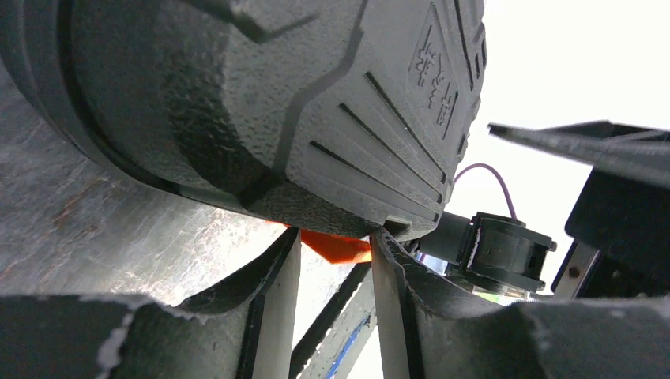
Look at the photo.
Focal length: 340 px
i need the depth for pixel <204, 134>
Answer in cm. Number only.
5.8
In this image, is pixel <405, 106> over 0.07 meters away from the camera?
Yes
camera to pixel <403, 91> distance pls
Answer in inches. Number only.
4.5
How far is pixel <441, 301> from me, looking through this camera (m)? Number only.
0.070
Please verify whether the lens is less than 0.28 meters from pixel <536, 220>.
No
